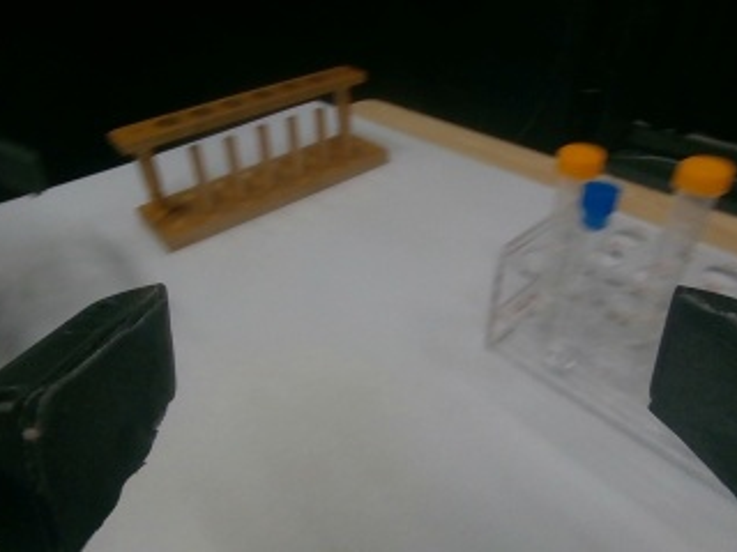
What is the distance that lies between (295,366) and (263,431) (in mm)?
47

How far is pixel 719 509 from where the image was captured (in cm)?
22.6

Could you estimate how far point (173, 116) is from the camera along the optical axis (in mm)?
412

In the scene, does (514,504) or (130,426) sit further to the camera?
(514,504)

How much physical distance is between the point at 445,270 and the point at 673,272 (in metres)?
0.155

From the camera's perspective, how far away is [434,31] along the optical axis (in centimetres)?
156.1

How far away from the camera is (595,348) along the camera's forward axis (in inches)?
10.45

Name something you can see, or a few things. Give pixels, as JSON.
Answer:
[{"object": "wooden tube rack", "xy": [254, 148]}, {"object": "clear plastic rack", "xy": [611, 311]}]

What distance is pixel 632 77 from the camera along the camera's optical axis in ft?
5.359

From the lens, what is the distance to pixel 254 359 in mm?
309

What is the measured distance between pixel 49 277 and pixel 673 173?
1923 millimetres

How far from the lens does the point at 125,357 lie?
0.236 ft

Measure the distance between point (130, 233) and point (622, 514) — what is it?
1.339 ft

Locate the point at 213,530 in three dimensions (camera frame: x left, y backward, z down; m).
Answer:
(0.071, -0.226, 0.116)

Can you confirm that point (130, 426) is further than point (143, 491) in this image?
No

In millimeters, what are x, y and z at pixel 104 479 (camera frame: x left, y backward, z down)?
(36, -68, 28)

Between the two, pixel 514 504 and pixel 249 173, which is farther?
pixel 249 173

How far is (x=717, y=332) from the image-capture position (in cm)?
7.6
